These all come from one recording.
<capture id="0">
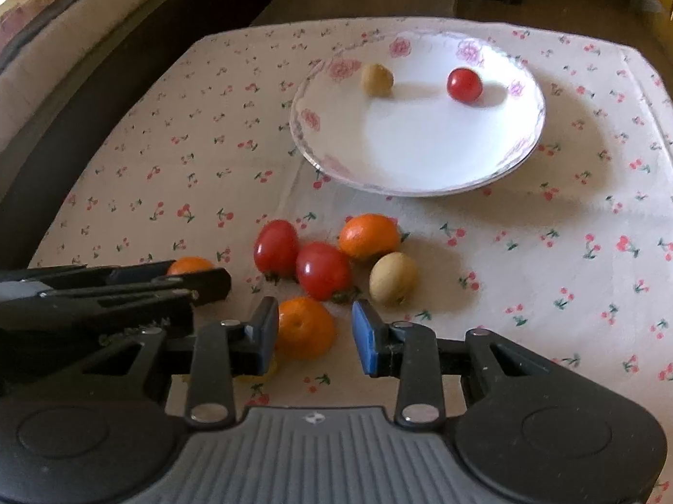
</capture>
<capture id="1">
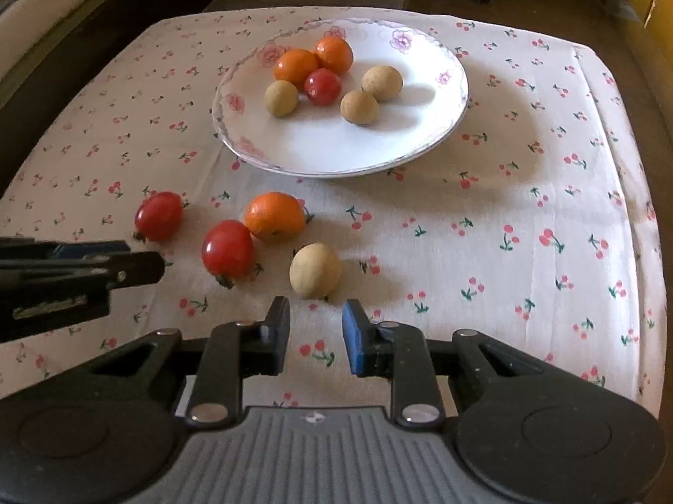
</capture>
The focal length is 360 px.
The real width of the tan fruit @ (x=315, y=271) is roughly 0.028 m.
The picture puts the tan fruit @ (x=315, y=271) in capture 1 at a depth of 0.186 m.
